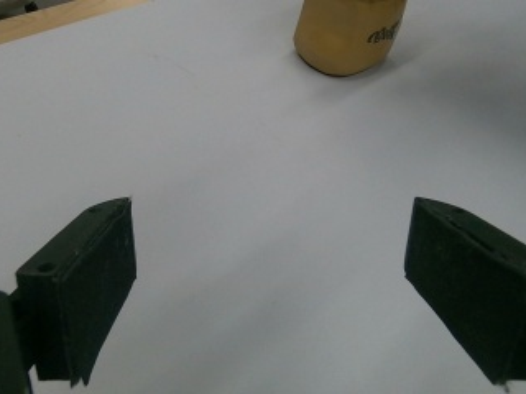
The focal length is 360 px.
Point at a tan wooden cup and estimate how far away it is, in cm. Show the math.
Position in the image: (349, 32)
Opposite edges: (295, 38), (395, 38)
Size in the image = 395 - 295 = 100 px
Actual size ≈ 7.9 cm
Distance from the camera = focal length · actual size / size in the image = 360 · 7.9 / 100 = 28.4 cm
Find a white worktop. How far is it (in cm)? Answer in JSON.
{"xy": [214, 148], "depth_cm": 24.0}
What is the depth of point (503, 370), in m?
0.069
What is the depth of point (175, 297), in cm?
17.6
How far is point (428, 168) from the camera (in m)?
0.232
